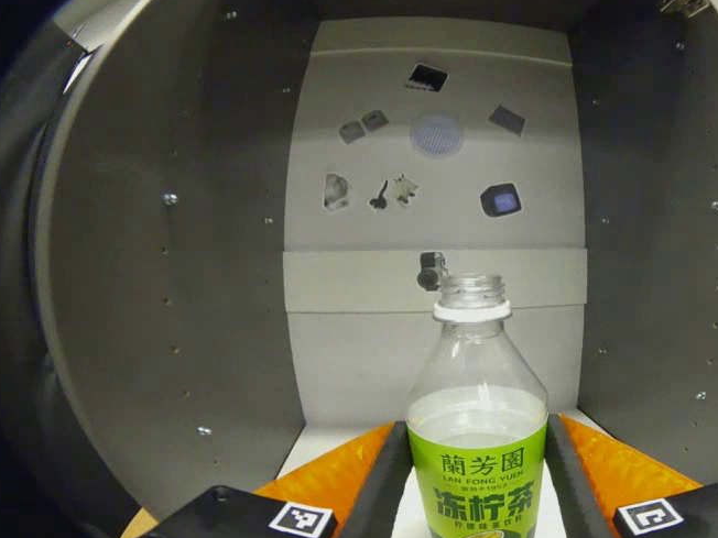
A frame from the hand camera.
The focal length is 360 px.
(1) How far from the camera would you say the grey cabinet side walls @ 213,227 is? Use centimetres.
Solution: 26.6 centimetres
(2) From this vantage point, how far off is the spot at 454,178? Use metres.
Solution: 0.386 metres
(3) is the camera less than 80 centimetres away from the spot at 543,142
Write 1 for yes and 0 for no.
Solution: 1
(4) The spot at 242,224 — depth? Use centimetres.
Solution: 31.6 centimetres
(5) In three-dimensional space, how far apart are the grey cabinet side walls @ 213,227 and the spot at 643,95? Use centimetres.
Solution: 40.0 centimetres
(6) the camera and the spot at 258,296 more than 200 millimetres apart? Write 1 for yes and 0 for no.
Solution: 1
